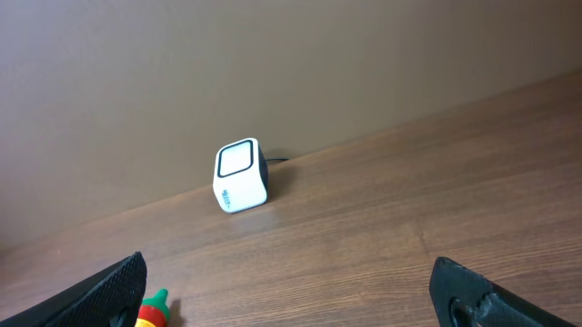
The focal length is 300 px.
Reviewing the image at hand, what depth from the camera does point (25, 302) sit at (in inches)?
20.78

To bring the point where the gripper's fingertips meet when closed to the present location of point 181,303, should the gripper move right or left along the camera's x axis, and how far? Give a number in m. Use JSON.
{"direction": "left", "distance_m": 0.137}

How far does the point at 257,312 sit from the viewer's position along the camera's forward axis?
1.052 ft

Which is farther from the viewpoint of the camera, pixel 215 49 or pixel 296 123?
pixel 296 123

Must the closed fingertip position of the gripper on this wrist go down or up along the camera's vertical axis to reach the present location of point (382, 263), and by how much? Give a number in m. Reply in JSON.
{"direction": "down", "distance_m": 0.075}

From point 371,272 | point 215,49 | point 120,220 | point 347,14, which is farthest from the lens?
point 120,220

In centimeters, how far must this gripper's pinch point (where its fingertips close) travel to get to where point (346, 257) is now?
26.9

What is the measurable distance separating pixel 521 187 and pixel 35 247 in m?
1.037

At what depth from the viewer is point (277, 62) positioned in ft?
1.834

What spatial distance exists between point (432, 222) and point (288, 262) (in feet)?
0.587

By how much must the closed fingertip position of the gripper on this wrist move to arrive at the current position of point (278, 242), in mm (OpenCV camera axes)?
(-13, 78, 319)

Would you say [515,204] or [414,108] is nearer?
[515,204]

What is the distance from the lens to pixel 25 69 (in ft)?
1.951

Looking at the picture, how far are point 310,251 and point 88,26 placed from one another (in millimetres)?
574

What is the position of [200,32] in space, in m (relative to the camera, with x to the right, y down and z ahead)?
(-0.162, -0.241, 0.542)

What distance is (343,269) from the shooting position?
330 mm

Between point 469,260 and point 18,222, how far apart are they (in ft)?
3.391

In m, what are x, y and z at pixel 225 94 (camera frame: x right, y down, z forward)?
(-0.126, -0.136, 0.595)

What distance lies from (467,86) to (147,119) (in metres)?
0.650

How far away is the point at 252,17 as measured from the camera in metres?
0.527

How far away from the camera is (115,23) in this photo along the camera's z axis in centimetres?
54.4

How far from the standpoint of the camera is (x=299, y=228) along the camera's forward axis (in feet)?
1.394

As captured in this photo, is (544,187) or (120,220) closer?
(544,187)

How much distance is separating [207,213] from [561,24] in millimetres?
712

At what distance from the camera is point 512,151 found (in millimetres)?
402

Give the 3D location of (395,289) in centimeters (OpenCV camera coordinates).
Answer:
(10.4, 12.3, 28.5)

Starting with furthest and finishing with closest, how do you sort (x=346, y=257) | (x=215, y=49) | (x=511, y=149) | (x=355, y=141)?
(x=355, y=141)
(x=215, y=49)
(x=511, y=149)
(x=346, y=257)
